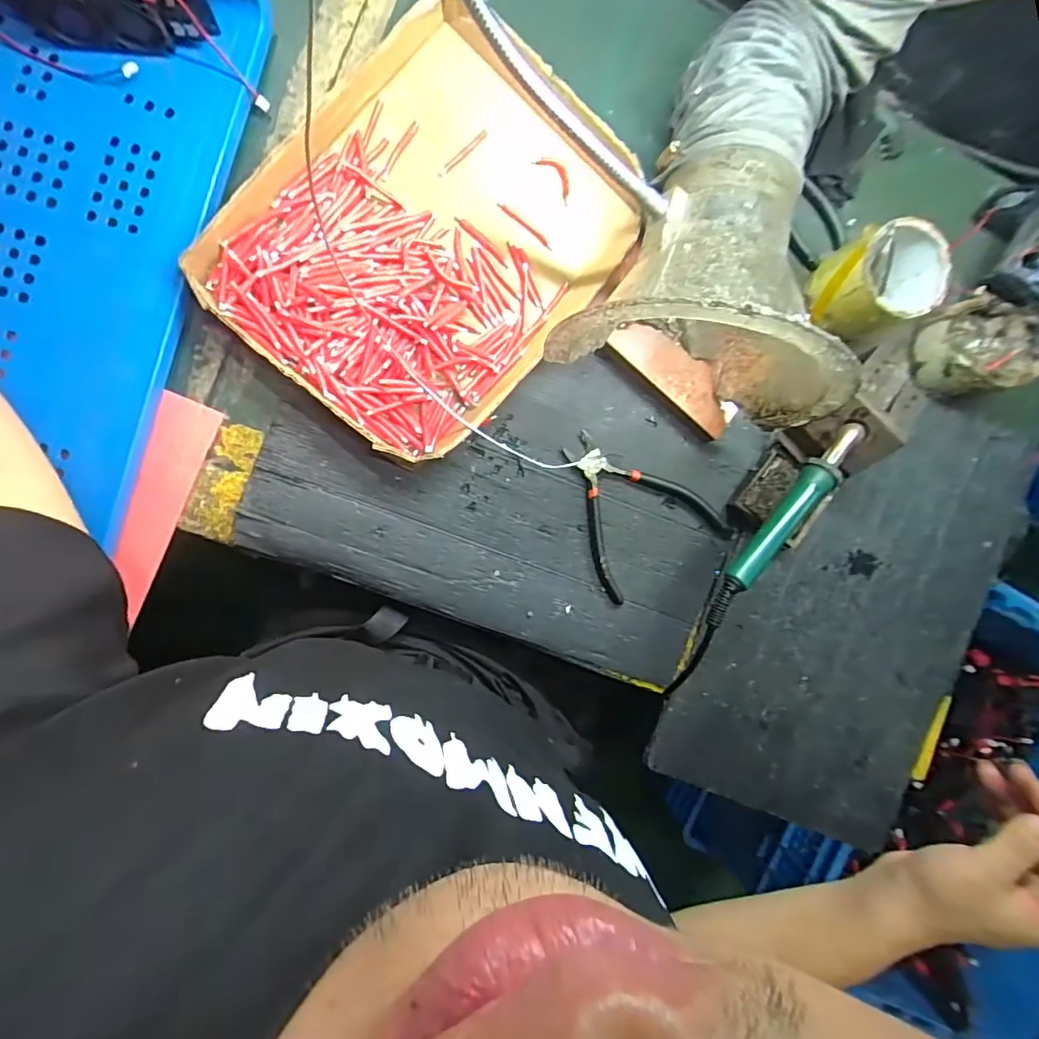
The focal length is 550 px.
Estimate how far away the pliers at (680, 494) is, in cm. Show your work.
Edges: (562, 452), (732, 534)
Physical size across the view: about 16.8 cm
Size in pixels = sqrt((732 - 562)^2 + (534 - 452)^2) = 189 px
Distance from the camera = focal length * physical size / size in pixels = 550 * 16.8 / 189 = 48.9 cm
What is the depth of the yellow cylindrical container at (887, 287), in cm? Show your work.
Edges: (807, 310), (950, 251)
Physical size across the view: about 13.7 cm
Size in pixels = sqrt((950 - 807)^2 + (310 - 251)^2) = 155 px
Distance from the camera = focal length * physical size / size in pixels = 550 * 13.7 / 155 = 48.6 cm
